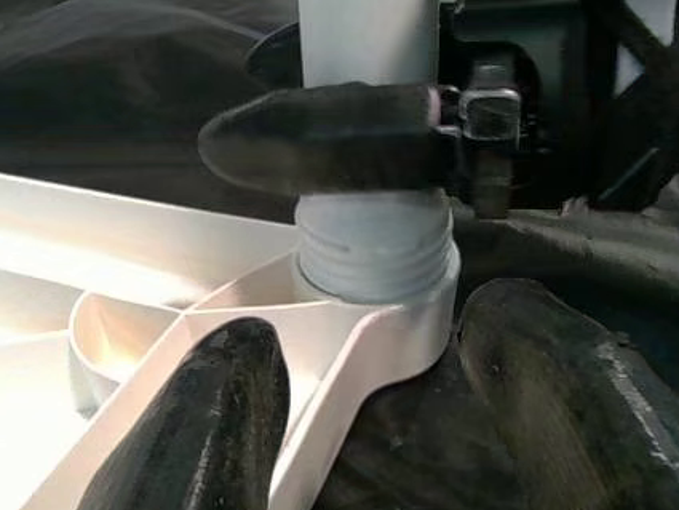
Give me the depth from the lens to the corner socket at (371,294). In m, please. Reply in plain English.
Seen from the camera, the corner socket at (371,294) lies at a depth of 0.191 metres.

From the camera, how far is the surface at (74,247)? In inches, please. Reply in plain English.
In this image, the depth of the surface at (74,247) is roughly 9.8 inches.

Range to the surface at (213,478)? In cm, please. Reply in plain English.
From the viewpoint of this photo, the surface at (213,478) is 6.2 centimetres away.

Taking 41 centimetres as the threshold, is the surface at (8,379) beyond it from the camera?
No.

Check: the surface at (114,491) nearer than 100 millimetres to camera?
Yes.

